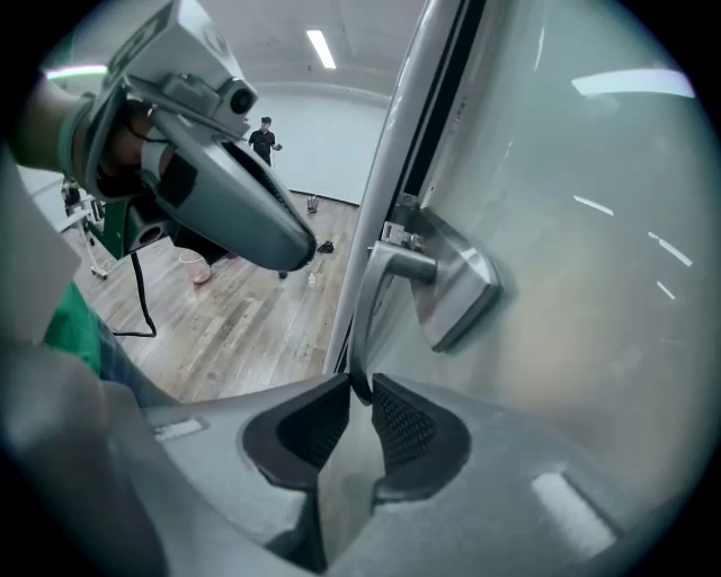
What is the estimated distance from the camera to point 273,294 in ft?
4.527

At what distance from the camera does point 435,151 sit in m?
0.162

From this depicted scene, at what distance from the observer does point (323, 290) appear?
160.3 centimetres

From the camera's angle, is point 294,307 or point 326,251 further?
point 326,251

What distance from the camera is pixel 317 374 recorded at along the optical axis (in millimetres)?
989

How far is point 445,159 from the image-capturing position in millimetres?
168

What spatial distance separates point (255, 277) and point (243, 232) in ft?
5.640

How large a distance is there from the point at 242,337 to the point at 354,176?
4.189 metres

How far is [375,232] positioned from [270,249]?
17.3cm

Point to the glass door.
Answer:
(586, 203)

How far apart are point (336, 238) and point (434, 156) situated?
2.533 metres

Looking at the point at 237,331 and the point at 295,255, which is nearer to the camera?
the point at 295,255

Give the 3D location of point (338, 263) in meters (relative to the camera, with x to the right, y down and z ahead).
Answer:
(-0.295, -0.324, 2.041)

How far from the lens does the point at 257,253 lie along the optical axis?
0.222 feet

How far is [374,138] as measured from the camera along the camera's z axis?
124.77 inches

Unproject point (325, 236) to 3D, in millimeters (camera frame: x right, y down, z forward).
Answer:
(-578, -821, 2509)

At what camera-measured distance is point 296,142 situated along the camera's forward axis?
315.1 centimetres

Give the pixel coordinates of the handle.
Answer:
(406, 267)

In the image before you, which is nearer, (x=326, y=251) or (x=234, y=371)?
(x=234, y=371)
